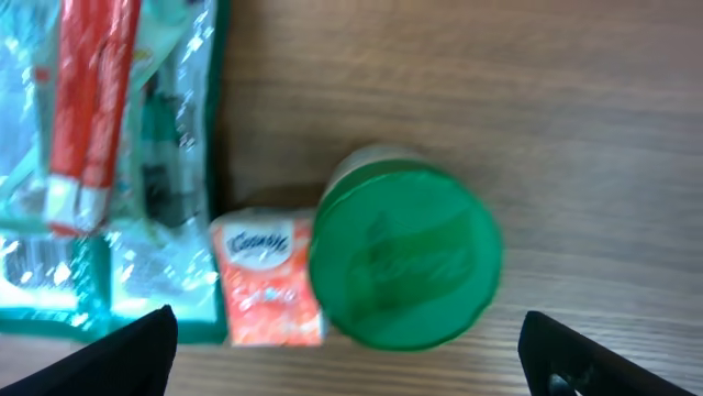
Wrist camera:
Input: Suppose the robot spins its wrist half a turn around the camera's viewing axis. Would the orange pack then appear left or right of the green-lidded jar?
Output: right
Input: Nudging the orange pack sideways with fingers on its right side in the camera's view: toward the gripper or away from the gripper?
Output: away from the gripper
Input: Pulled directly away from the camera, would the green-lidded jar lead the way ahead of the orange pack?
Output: no
